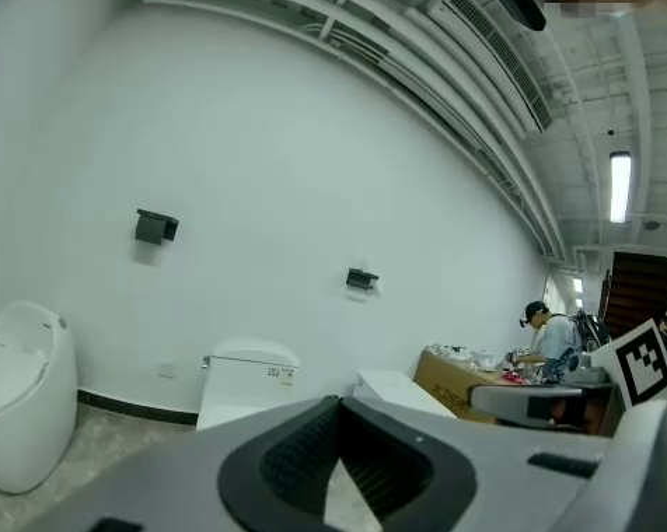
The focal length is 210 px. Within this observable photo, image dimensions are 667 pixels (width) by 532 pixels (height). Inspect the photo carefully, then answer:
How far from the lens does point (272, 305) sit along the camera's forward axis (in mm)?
1103

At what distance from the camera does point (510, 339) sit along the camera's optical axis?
8.348 ft

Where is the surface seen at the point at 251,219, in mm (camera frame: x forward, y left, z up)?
(1059, 420, 248)

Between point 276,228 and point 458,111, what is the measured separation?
168.3 cm

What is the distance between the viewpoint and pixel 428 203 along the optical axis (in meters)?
1.60

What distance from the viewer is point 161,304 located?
865 millimetres

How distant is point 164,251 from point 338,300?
3.200 feet

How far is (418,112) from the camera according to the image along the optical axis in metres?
1.49

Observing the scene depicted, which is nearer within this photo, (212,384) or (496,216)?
(212,384)

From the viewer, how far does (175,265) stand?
90.0cm

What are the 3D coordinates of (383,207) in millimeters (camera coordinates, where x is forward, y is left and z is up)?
(1411, -333, 399)

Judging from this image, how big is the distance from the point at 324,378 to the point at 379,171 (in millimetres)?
1430

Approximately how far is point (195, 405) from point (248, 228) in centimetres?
101.6

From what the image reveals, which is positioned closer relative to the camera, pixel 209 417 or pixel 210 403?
pixel 209 417

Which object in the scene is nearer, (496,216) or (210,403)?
(210,403)

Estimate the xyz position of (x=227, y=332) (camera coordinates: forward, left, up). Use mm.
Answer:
(1000, 553, -335)

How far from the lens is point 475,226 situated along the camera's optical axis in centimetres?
193.4

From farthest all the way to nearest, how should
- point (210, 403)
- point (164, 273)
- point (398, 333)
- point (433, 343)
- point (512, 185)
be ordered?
1. point (512, 185)
2. point (433, 343)
3. point (398, 333)
4. point (164, 273)
5. point (210, 403)

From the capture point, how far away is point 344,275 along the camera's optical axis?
1288 millimetres

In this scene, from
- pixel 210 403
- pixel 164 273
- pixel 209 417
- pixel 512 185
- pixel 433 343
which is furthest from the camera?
pixel 512 185

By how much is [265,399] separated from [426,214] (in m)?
1.64

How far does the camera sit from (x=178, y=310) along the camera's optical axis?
0.90m

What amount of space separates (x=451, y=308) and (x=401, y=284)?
71.1 cm
